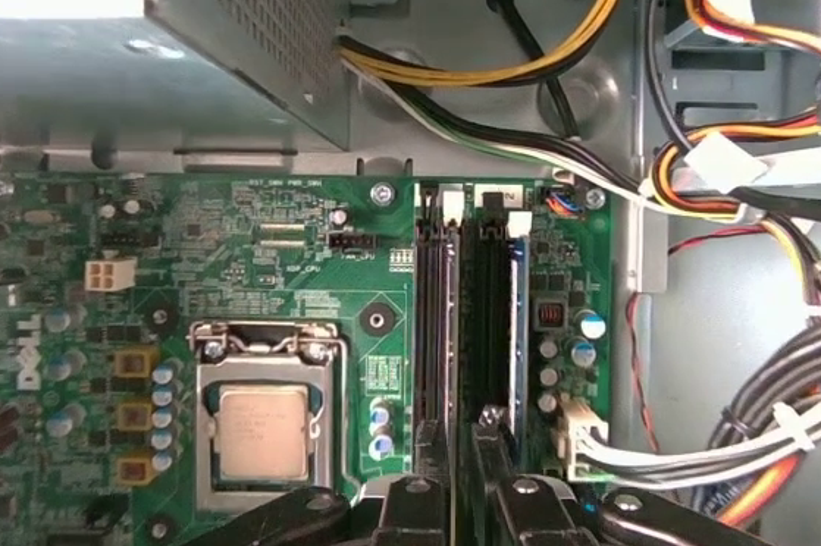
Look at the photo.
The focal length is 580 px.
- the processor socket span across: 31 millimetres.
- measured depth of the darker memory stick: 175 millimetres.
